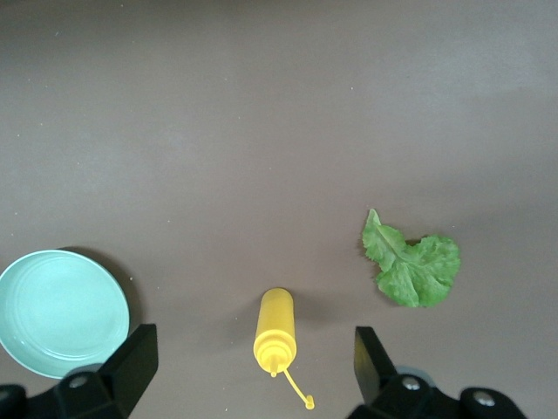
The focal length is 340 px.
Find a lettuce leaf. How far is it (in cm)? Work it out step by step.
Location: (417, 275)
Edges: (365, 249), (453, 282)
Size in the image = √((453 - 365)² + (282 - 249)²) = 94 px
Real size ≈ 13.8 cm
Depth = focal length × real size / size in the image = 340 × 13.8 / 94 = 49.9 cm
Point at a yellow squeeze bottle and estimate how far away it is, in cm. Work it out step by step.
Location: (274, 344)
Edges: (255, 356), (295, 348)
Size in the image = √((295 - 255)² + (356 - 348)²) = 41 px
Real size ≈ 4.5 cm
Depth = focal length × real size / size in the image = 340 × 4.5 / 41 = 37.3 cm
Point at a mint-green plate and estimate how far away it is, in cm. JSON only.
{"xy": [64, 316], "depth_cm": 50.7}
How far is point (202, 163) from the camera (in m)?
0.477
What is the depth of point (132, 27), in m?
0.451
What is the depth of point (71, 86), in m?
0.463
